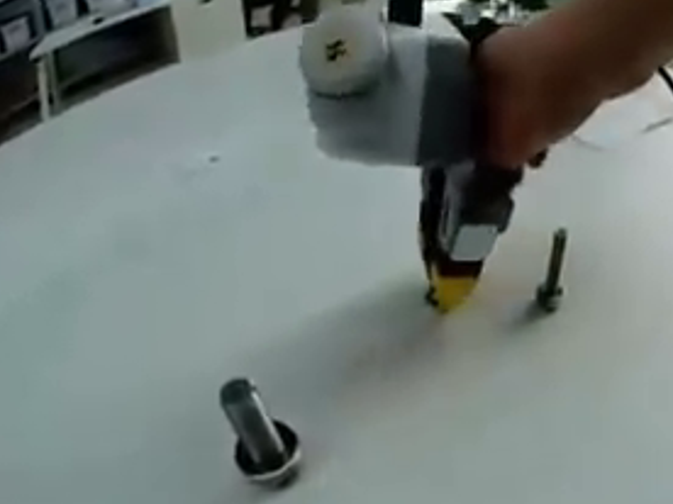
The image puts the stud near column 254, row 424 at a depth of 0.236 metres.
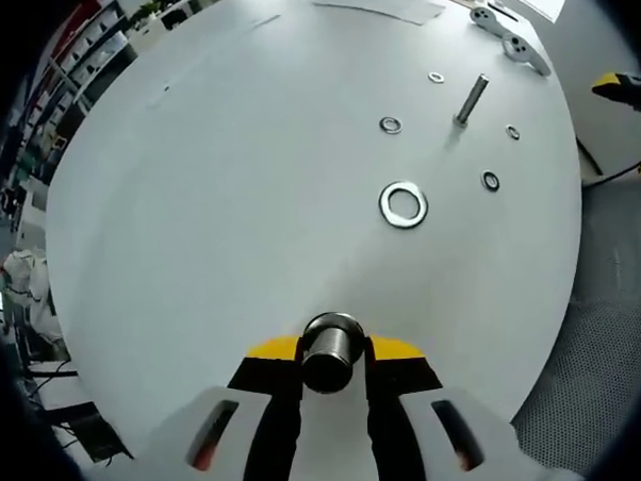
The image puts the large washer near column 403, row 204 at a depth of 0.153 metres.
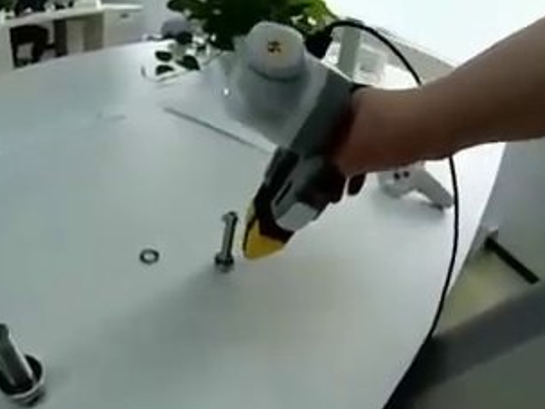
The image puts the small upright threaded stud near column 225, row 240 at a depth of 0.349 metres.
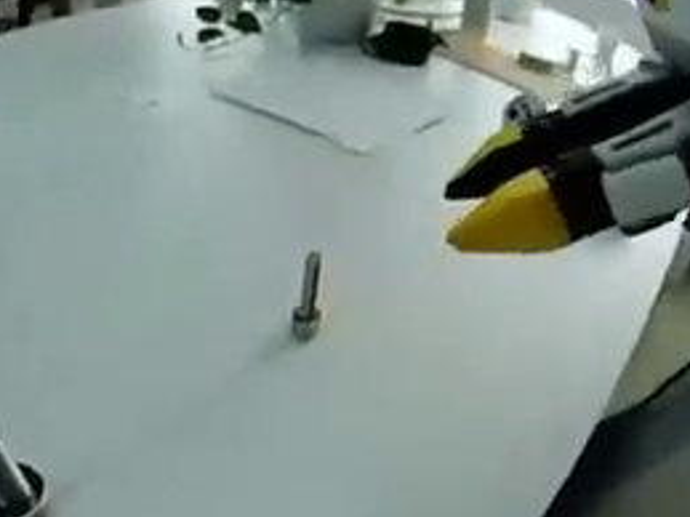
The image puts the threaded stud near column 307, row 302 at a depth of 0.359 metres.
